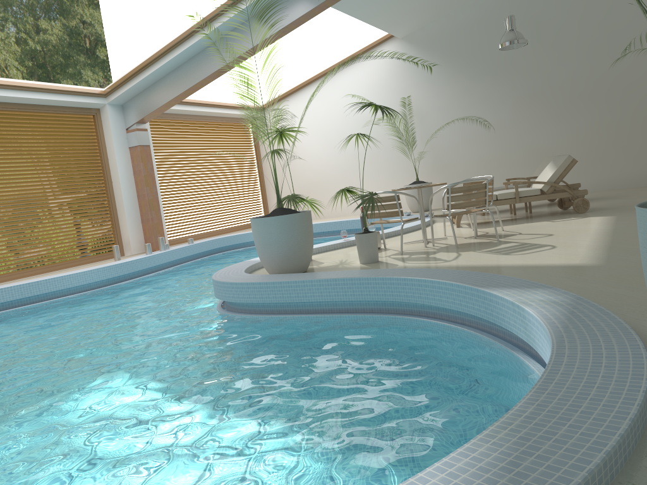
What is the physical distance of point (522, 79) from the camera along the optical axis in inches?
486

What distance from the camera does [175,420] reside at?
9.92 feet

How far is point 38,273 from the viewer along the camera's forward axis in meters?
9.85

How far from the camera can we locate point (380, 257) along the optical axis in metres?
6.31

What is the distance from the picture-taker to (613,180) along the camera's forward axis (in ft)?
38.7

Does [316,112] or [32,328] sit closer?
[32,328]

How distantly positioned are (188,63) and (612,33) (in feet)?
27.9

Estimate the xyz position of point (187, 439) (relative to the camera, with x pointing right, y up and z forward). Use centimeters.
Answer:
(-67, -97, 275)

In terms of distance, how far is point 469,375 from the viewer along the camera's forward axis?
310 cm

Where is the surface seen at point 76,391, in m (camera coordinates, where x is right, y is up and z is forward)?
(-1.66, -1.00, 3.77)

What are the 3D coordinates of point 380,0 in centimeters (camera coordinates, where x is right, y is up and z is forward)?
(110, 470, 1086)

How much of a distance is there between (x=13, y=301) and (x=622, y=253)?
772cm

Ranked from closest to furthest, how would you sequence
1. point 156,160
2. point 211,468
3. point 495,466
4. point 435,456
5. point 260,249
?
point 495,466
point 435,456
point 211,468
point 260,249
point 156,160

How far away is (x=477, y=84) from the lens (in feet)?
42.0

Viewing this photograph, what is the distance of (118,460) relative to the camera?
263 cm

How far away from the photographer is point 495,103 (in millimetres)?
12685

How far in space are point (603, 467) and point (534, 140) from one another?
1197 cm

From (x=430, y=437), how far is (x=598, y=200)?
8669 millimetres

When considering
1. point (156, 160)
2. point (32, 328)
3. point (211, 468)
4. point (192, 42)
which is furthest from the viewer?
point (156, 160)

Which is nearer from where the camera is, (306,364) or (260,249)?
(306,364)

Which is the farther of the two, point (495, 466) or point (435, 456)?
point (435, 456)

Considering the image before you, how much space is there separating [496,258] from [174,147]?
32.6 ft

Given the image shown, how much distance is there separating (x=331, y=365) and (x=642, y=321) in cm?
178
